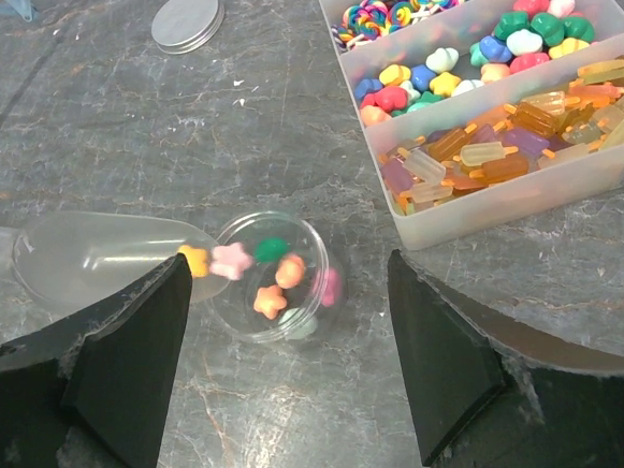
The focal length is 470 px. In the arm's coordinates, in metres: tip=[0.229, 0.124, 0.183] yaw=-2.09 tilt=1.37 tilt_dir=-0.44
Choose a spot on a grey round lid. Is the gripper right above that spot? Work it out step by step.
Grey round lid: at (187, 19)
Going straight down, the gripper lands at: (382, 354)
Gap right in the image ≈ -0.176 m
Gap up in the image ≈ 0.353 m
Image right, in the arm's axes = (cos(yaw), sin(yaw)) = (cos(-2.09), sin(-2.09)) = (-0.496, -0.868)
Image up, in the arm's axes = (-sin(yaw), cos(yaw)) = (0.868, -0.496)
Move = gap right × image right + gap up × image up = -0.176 × (-0.496, -0.868) + 0.353 × (0.868, -0.496) = (0.394, -0.022) m
Target = tip + move = (0.229, 0.124) + (0.394, -0.022) = (0.623, 0.102) m
Distance to move = √(0.394² + (-0.022)²) = 0.395 m
Lined up (within 0.02 m)? 0.395 ≥ 0.02, so no
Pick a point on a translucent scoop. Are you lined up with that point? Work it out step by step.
Translucent scoop: at (98, 259)
Going straight down, the gripper lands at: (382, 354)
Gap right in the image ≈ -0.133 m
Gap up in the image ≈ 0.039 m
Image right, in the arm's axes = (cos(yaw), sin(yaw)) = (cos(-2.09), sin(-2.09)) = (-0.496, -0.868)
Image up, in the arm's axes = (-sin(yaw), cos(yaw)) = (0.868, -0.496)
Move = gap right × image right + gap up × image up = -0.133 × (-0.496, -0.868) + 0.039 × (0.868, -0.496) = (0.100, 0.096) m
Target = tip + move = (0.229, 0.124) + (0.100, 0.096) = (0.329, 0.220) m
Distance to move = √(0.100² + 0.096²) = 0.139 m
Lined up (within 0.02 m)? 0.139 ≥ 0.02, so no
